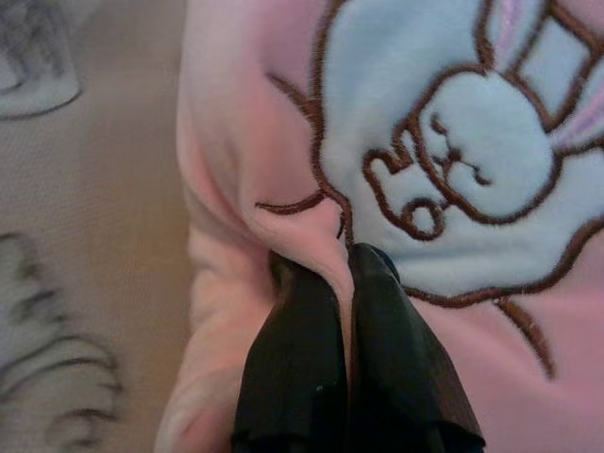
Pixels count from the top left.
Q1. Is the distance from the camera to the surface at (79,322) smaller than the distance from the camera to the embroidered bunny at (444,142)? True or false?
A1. False.

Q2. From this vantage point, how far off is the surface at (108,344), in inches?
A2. It's about 5.0 inches away.

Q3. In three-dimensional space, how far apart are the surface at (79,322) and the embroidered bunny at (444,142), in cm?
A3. Approximately 12.9 centimeters.

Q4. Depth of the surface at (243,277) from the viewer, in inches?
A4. It's roughly 3.9 inches from the lens.

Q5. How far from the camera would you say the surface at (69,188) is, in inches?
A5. About 5.8 inches from the camera.

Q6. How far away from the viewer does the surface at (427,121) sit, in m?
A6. Looks like 0.102 meters.

